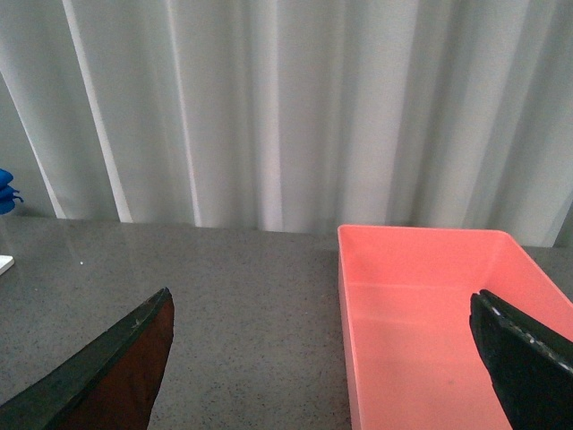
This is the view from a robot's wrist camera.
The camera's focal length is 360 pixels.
Prompt: At what distance from the camera does the tray at x=416, y=372 appear? No need to be exact. Spell it out.
Response: sixteen inches

Prompt: What horizontal-and-vertical displacement aligns the gripper with the tray at x=416, y=372? No need to be exact. Spell it out.
Response: right six inches and down eleven inches

